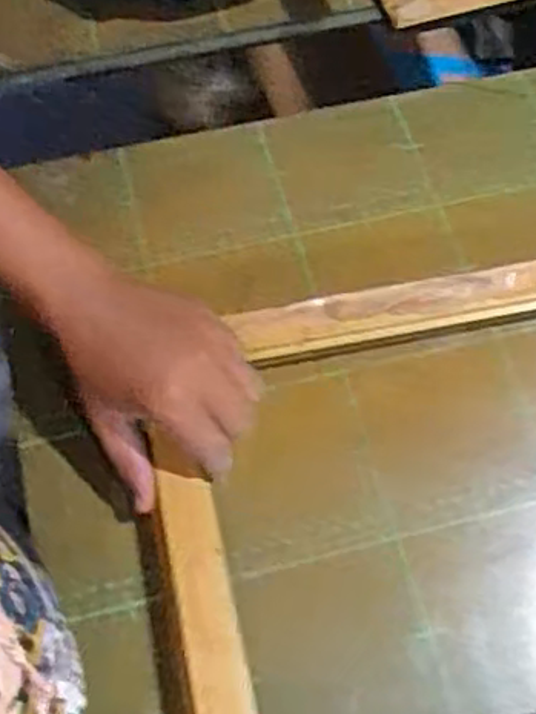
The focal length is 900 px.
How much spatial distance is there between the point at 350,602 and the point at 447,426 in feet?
0.381

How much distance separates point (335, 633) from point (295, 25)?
0.440 meters

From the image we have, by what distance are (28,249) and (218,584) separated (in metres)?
0.204

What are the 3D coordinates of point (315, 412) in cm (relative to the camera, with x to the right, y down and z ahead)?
(2.7, 3.1, 55.0)

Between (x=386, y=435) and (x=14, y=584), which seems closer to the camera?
(x=14, y=584)

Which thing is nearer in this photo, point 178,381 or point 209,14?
point 178,381

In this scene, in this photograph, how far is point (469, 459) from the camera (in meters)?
0.547

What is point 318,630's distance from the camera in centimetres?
51.4

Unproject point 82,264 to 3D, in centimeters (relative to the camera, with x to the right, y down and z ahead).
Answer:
(-10.1, -5.1, 48.3)

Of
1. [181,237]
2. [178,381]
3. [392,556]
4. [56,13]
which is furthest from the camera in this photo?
[56,13]

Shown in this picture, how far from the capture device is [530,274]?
0.568 metres

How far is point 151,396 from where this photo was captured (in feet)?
1.576

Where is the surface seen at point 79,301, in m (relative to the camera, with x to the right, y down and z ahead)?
(-0.102, -0.031, 0.481)

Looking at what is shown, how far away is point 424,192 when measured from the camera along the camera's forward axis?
0.621m

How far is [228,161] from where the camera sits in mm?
617

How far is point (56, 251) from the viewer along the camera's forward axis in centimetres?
48.0

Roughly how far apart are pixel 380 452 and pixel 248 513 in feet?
0.279

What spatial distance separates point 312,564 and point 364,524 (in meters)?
0.037

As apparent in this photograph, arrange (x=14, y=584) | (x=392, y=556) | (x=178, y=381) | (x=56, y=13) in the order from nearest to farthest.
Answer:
(x=14, y=584)
(x=178, y=381)
(x=392, y=556)
(x=56, y=13)

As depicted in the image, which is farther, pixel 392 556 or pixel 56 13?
pixel 56 13

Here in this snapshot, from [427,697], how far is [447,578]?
0.200 ft

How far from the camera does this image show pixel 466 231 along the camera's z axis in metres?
0.624

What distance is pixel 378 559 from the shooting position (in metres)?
0.527
